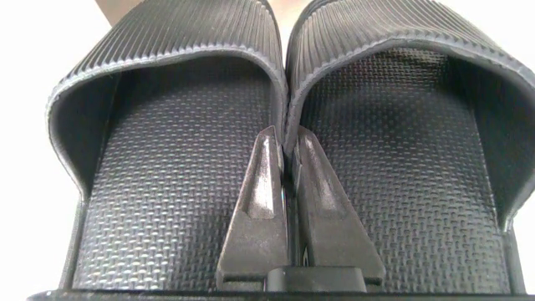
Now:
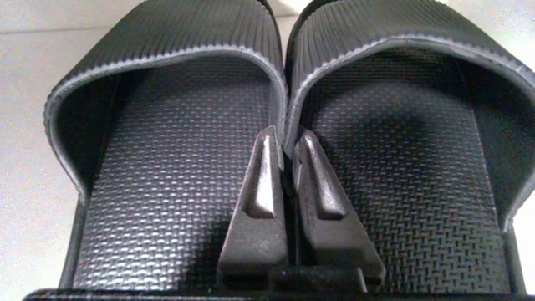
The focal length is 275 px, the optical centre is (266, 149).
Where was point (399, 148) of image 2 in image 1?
moved
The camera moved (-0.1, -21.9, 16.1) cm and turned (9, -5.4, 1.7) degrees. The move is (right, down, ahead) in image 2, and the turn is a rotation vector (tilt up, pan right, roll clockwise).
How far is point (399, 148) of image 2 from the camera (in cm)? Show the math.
Match in image 1: it moved, so can't triangulate
Depth: about 13.0 cm
